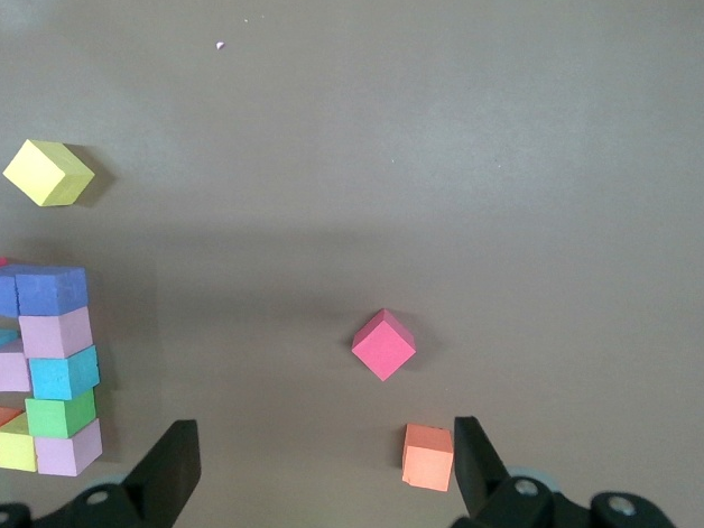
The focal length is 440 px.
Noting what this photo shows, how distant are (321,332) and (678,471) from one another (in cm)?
54.5

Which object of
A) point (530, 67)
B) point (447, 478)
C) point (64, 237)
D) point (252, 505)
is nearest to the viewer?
point (530, 67)

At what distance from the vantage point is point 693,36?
1.675 ft

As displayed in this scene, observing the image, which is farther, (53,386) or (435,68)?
(53,386)

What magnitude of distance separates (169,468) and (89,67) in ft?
2.115

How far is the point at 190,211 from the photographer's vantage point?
611mm

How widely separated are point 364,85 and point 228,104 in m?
0.184

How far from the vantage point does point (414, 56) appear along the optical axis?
1.791 ft

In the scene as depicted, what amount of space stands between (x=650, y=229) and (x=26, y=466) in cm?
94.1

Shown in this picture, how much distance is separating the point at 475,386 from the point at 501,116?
1.208 feet

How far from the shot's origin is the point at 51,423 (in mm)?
624

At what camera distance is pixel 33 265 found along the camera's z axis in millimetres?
652

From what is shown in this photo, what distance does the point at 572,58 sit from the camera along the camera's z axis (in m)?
0.528

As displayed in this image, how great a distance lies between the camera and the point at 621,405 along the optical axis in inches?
23.49

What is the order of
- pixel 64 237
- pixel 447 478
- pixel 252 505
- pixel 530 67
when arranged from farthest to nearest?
pixel 252 505
pixel 64 237
pixel 447 478
pixel 530 67

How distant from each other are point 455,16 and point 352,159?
0.710 feet

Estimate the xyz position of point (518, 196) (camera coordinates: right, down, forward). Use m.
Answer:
(0.217, -0.088, 0.562)

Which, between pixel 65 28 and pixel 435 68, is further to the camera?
pixel 65 28

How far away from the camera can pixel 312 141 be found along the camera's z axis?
0.578 metres

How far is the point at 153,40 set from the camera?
0.576 metres

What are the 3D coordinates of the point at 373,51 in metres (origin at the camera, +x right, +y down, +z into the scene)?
(0.028, -0.271, 0.550)

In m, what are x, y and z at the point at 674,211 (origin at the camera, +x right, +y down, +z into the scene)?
(0.413, -0.068, 0.546)

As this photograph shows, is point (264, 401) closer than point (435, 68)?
No
